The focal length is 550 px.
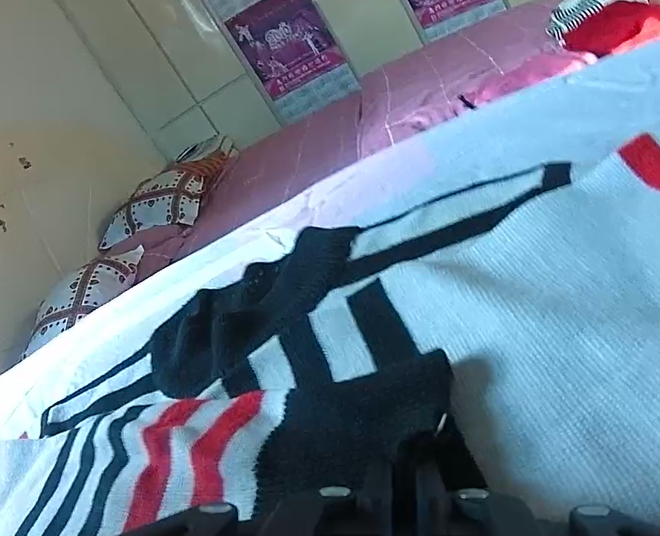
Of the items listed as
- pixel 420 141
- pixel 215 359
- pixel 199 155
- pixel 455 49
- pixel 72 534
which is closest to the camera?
pixel 72 534

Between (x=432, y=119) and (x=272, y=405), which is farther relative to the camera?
(x=432, y=119)

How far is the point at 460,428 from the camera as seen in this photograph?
0.535 ft

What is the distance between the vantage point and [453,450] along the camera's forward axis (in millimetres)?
152

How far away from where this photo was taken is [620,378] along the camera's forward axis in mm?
143

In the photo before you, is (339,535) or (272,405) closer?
(339,535)

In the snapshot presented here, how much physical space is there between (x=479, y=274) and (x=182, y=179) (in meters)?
1.700

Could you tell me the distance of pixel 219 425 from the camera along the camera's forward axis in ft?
0.761

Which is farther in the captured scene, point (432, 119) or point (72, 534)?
point (432, 119)

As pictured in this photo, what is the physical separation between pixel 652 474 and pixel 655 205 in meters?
0.117

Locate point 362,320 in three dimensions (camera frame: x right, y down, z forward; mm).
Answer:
(14, 22, 235)

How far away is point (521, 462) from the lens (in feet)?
0.474

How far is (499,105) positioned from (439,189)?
114 mm

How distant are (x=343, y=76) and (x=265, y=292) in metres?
2.287

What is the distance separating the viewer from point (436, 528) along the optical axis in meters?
0.087

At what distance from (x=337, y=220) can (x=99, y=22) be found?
97.89 inches

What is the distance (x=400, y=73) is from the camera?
65.50 inches

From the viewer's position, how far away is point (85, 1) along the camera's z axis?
220.8cm

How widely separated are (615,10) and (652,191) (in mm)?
1206

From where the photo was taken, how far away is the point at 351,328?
9.29 inches

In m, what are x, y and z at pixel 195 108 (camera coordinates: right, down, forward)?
(-0.648, -0.761, 2.510)

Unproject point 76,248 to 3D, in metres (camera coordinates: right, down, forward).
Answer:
(-0.853, -0.088, 1.733)

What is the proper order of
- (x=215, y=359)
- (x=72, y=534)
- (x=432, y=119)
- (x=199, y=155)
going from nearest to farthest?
1. (x=72, y=534)
2. (x=215, y=359)
3. (x=432, y=119)
4. (x=199, y=155)
